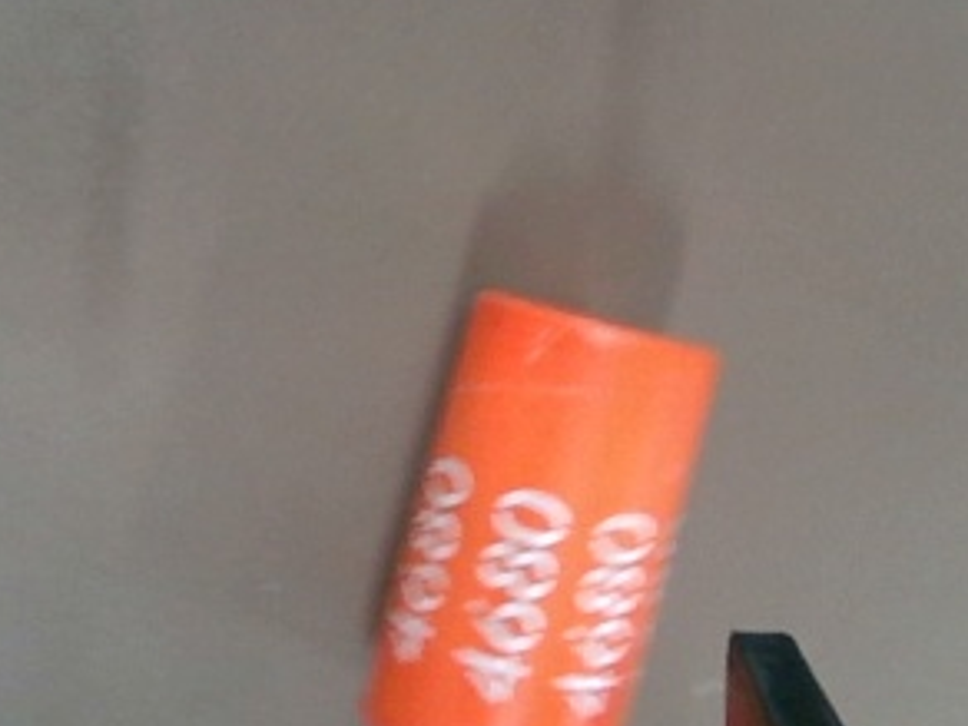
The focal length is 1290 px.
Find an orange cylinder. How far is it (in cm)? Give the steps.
Location: (525, 598)
Endpoints: (410, 521), (660, 588)
Apparent size = sqrt((660 - 410)**2 + (588 - 521)**2) = 259 px
Physical size ~ 4.5 cm
Distance = focal length * physical size / apparent size = 1290 * 4.5 / 259 = 22.4 cm
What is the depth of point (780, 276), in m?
0.272
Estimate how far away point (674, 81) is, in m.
0.264
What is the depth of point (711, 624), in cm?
27.0
